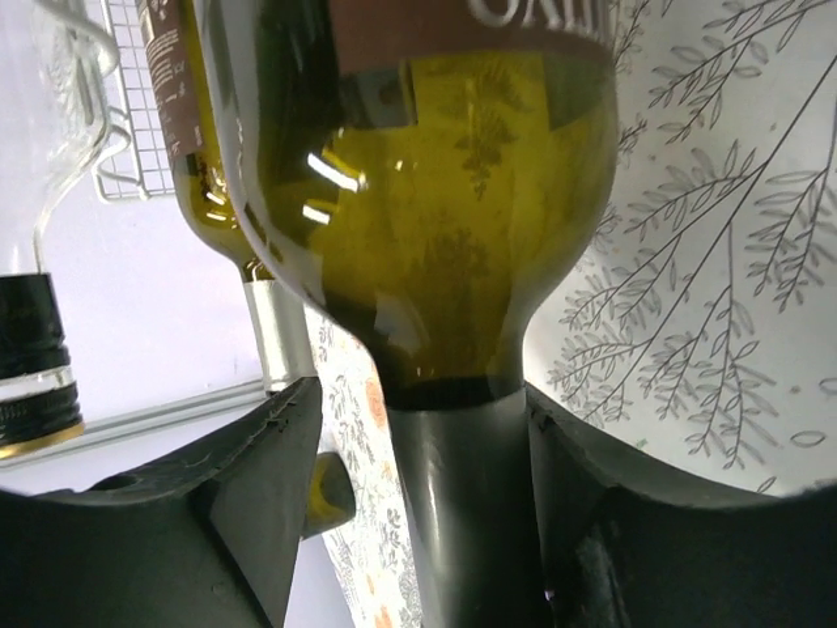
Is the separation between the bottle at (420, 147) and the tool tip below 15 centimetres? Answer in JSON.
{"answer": true}
